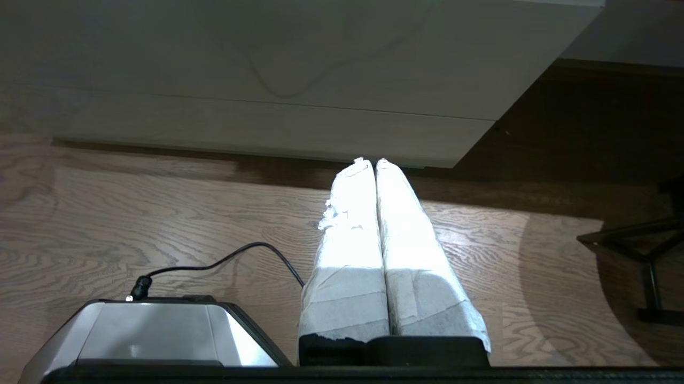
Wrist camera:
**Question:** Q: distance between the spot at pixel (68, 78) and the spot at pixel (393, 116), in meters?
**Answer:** 0.548m

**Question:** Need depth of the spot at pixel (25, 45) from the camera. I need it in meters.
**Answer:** 0.484m

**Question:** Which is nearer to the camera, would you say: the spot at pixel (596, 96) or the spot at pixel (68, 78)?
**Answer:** the spot at pixel (68, 78)

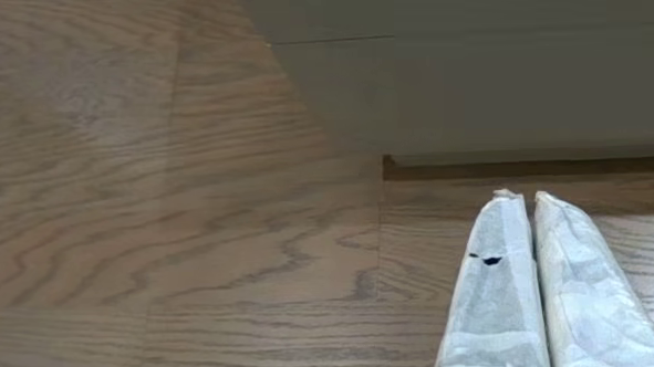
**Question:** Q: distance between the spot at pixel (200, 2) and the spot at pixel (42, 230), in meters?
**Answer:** 0.403m

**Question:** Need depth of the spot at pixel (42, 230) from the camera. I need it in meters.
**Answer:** 1.092m

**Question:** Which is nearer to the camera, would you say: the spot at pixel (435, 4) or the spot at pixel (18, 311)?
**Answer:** the spot at pixel (435, 4)

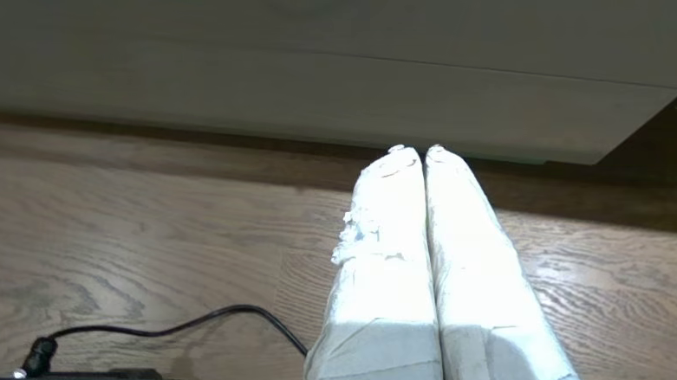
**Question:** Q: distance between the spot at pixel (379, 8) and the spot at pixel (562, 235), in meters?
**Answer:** 0.536m

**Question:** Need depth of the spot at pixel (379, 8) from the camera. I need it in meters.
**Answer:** 0.510m

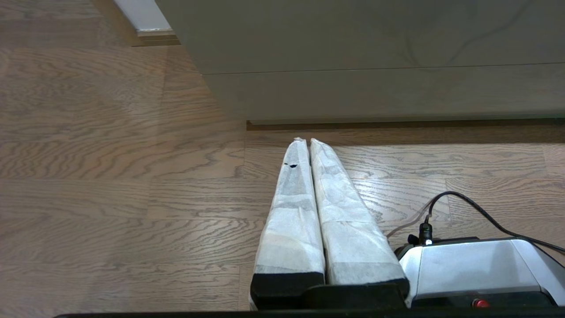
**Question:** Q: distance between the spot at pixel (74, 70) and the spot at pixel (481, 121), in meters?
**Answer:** 1.457m

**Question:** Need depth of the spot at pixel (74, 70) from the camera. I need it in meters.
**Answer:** 1.082m

